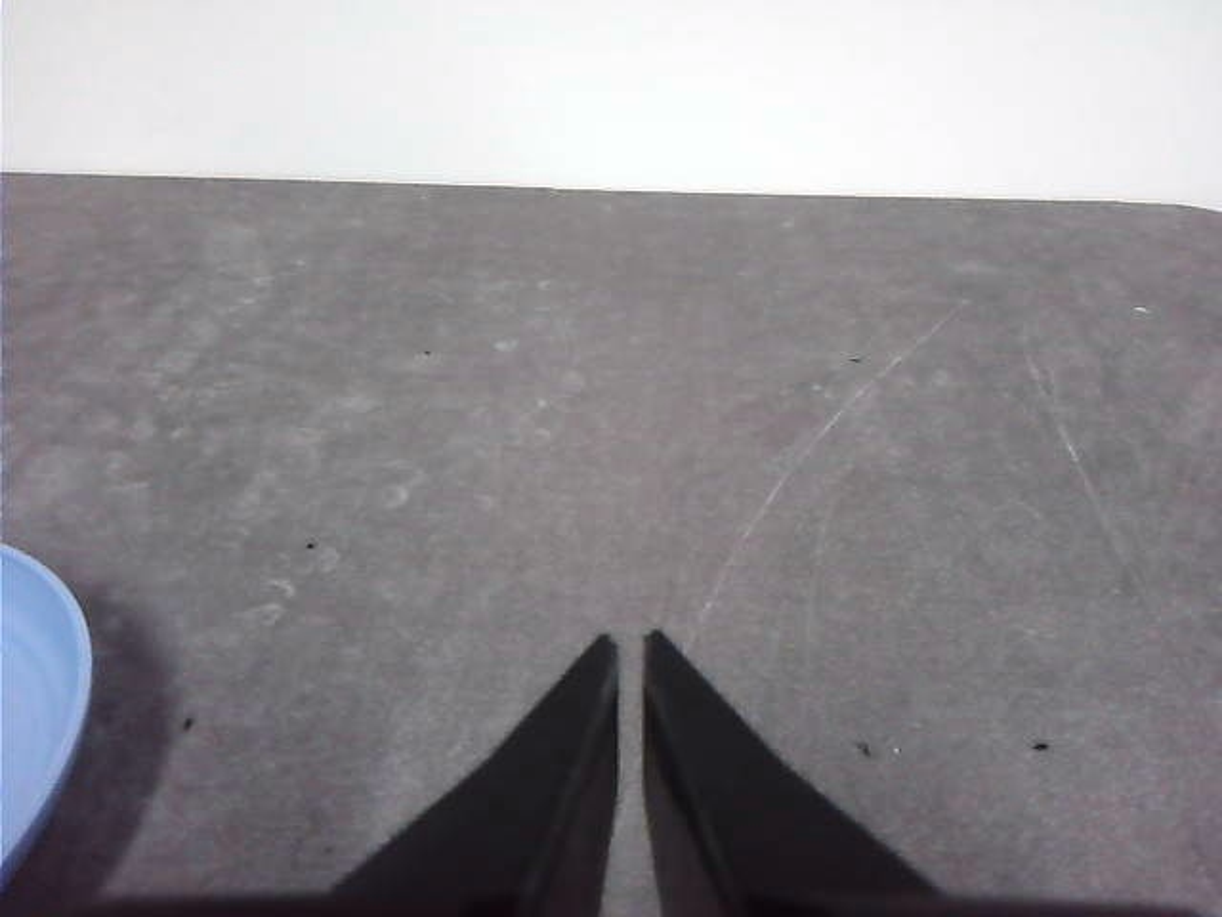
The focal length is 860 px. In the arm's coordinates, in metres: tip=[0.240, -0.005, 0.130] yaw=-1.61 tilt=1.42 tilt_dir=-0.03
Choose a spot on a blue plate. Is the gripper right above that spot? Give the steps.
Blue plate: at (39, 698)
Where the gripper would land: below the image
Error right in the image ≈ -0.169 m
Error up in the image ≈ 0.085 m
Image right, in the arm's axes = (cos(yaw), sin(yaw)) = (cos(-1.61), sin(-1.61)) = (-0.039, -0.999)
Image up, in the arm's axes = (-sin(yaw), cos(yaw)) = (0.999, -0.039)
Move = error right · image right + error up · image up = -0.169 · (-0.039, -0.999) + 0.085 · (0.999, -0.039) = (0.092, 0.166) m
New position = tip + move = (0.240, -0.005) + (0.092, 0.166) = (0.332, 0.161) m
Distance to move = √(0.092² + 0.166²) = 0.190 m
Lined up (within 0.02 m)? 0.190 ≥ 0.02, so no
